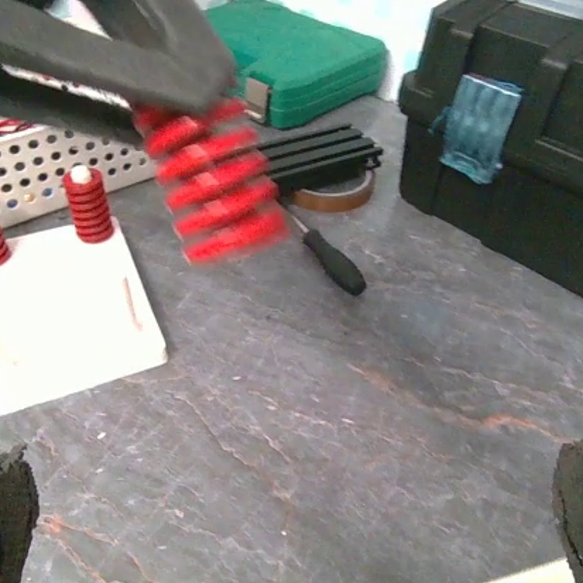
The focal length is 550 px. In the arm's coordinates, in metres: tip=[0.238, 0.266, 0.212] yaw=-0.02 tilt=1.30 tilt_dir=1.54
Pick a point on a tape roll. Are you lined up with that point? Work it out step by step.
Tape roll: at (349, 196)
Spot straight below the gripper: below the image
Offset right in the image: about 0.068 m
Offset up in the image: about 0.367 m
Image right, in the arm's axes = (cos(yaw), sin(yaw)) = (cos(-0.02), sin(-0.02)) = (1.000, -0.020)
Image up, in the arm's axes = (-sin(yaw), cos(yaw)) = (0.020, 1.000)
Move = offset right * image right + offset up * image up = 0.068 * (1.000, -0.020) + 0.367 * (0.020, 1.000) = (0.075, 0.366) m
New position = tip + move = (0.238, 0.266) + (0.075, 0.366) = (0.313, 0.632) m
Distance to move = sqrt(0.075^2 + 0.366^2) = 0.374 m
Lined up (within 0.02 m)? 0.374 >= 0.02, so no
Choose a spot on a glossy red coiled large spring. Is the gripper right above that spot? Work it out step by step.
Glossy red coiled large spring: at (223, 198)
Spot straight below the gripper: below the image
Offset right in the image: about -0.014 m
Offset up in the image: about 0.061 m
Image right, in the arm's axes = (cos(yaw), sin(yaw)) = (cos(-0.02), sin(-0.02)) = (1.000, -0.020)
Image up, in the arm's axes = (-sin(yaw), cos(yaw)) = (0.020, 1.000)
Move = offset right * image right + offset up * image up = -0.014 * (1.000, -0.020) + 0.061 * (0.020, 1.000) = (-0.013, 0.061) m
New position = tip + move = (0.238, 0.266) + (-0.013, 0.061) = (0.225, 0.327) m
Distance to move = sqrt((-0.013)^2 + 0.061^2) = 0.062 m
Lined up (within 0.02 m)? 0.062 >= 0.02, so no
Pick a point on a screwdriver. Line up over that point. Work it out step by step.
Screwdriver: at (336, 264)
Spot straight below the gripper: below the image
Offset right in the image: about 0.050 m
Offset up in the image: about 0.277 m
Image right, in the arm's axes = (cos(yaw), sin(yaw)) = (cos(-0.02), sin(-0.02)) = (1.000, -0.020)
Image up, in the arm's axes = (-sin(yaw), cos(yaw)) = (0.020, 1.000)
Move = offset right * image right + offset up * image up = 0.050 * (1.000, -0.020) + 0.277 * (0.020, 1.000) = (0.056, 0.276) m
New position = tip + move = (0.238, 0.266) + (0.056, 0.276) = (0.294, 0.542) m
Distance to move = sqrt(0.056^2 + 0.276^2) = 0.282 m
Lined up already (within 0.02 m)? 0.282 >= 0.02, so no
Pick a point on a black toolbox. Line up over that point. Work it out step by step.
Black toolbox: at (568, 137)
Spot straight below the gripper: below the image
Offset right in the image: about 0.193 m
Offset up in the image: about 0.289 m
Image right, in the arm's axes = (cos(yaw), sin(yaw)) = (cos(-0.02), sin(-0.02)) = (1.000, -0.020)
Image up, in the arm's axes = (-sin(yaw), cos(yaw)) = (0.020, 1.000)
Move = offset right * image right + offset up * image up = 0.193 * (1.000, -0.020) + 0.289 * (0.020, 1.000) = (0.199, 0.285) m
New position = tip + move = (0.238, 0.266) + (0.199, 0.285) = (0.437, 0.551) m
Distance to move = sqrt(0.199^2 + 0.285^2) = 0.348 m
Lined up already (within 0.02 m)? 0.348 >= 0.02, so no
